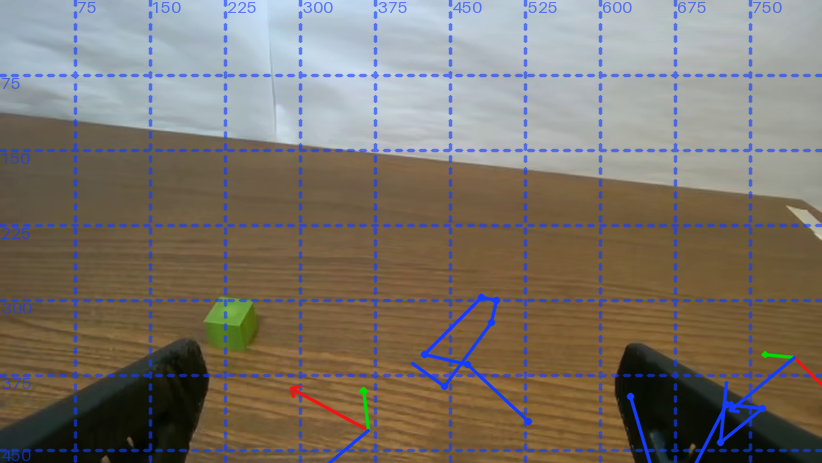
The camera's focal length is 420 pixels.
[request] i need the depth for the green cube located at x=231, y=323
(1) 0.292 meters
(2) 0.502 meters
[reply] (1)
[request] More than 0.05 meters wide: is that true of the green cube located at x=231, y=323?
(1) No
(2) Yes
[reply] (1)
